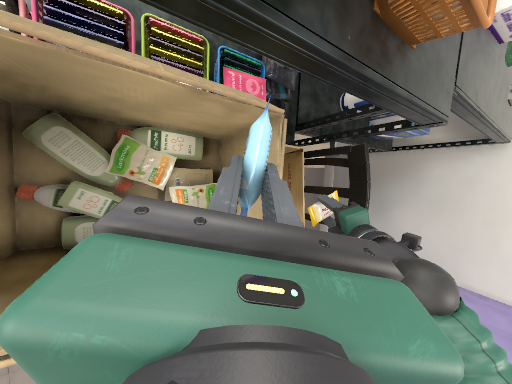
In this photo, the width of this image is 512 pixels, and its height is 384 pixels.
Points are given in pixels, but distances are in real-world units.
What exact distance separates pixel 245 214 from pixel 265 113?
0.093 metres

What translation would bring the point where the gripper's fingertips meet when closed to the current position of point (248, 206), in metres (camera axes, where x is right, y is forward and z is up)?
(-0.003, -0.030, -0.035)

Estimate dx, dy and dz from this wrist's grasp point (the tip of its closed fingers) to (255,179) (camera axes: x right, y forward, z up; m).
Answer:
(0.003, -0.027, -0.011)

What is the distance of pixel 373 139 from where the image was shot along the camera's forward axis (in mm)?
1139

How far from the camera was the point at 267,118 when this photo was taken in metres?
0.164

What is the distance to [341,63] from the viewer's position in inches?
8.08

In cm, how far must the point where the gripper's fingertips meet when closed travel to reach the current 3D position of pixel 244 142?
22.8

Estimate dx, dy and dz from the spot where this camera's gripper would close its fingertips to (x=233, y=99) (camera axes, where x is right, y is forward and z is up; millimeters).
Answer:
(-26, 55, 100)

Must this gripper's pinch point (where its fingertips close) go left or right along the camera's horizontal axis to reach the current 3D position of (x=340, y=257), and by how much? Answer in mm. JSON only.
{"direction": "right", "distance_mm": 36}

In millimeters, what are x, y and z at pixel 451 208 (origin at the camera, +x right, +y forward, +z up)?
(1123, 1042, -95)

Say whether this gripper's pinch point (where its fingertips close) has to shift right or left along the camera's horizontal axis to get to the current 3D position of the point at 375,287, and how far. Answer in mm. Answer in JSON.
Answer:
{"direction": "right", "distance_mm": 43}

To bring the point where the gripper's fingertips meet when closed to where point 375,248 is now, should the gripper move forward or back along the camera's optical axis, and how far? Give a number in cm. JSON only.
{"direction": "back", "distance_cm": 10.4}

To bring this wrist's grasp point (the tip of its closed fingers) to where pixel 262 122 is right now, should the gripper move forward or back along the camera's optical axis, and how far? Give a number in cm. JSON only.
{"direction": "back", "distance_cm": 2.2}

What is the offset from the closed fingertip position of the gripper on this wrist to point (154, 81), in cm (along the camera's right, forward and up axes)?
(-10.9, 1.7, 10.0)

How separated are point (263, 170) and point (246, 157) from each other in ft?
0.063

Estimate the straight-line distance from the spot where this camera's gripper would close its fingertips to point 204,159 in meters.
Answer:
0.344

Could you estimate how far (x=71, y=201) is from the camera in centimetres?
32.3

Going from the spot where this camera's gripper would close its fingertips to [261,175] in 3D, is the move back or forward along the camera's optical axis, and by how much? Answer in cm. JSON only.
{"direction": "back", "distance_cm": 2.4}

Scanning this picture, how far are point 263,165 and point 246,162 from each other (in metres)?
0.015

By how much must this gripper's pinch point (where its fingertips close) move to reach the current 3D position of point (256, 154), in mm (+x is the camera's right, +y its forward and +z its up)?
(4, -25, 11)
